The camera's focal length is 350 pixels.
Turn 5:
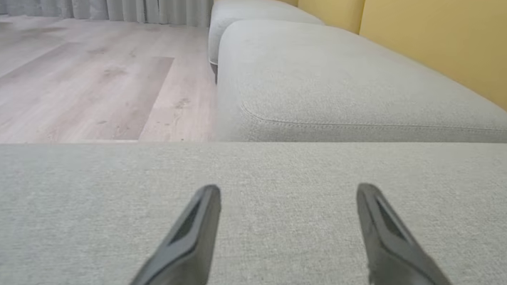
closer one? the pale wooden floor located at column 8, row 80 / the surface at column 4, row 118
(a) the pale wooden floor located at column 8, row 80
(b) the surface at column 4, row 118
(b)
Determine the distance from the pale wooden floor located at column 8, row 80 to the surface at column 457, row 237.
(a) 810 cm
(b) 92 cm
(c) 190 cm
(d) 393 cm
(c)
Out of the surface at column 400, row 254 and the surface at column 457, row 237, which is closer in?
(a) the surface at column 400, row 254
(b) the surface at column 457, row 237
(a)
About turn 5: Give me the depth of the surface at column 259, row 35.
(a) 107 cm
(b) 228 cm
(a)
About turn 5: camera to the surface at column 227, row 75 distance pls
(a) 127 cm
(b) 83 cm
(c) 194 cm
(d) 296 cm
(b)
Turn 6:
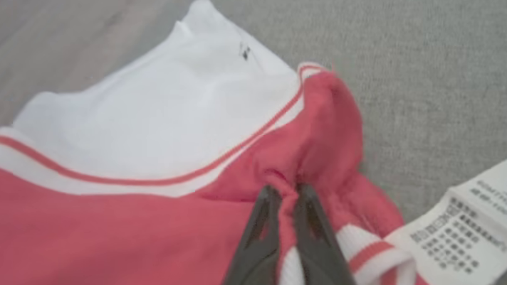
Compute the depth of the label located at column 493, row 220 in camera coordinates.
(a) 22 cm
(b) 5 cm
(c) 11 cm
(c)
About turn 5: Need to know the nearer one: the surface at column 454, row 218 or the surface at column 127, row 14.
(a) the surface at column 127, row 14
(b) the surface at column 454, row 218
(b)
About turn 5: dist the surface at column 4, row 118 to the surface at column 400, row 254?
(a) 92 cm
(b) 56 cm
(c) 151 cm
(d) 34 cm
(c)
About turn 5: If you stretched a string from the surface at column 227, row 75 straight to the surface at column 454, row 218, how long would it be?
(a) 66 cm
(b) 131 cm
(a)
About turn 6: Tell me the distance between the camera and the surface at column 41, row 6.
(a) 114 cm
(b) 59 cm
(a)
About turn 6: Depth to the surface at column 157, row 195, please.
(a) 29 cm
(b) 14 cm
(b)
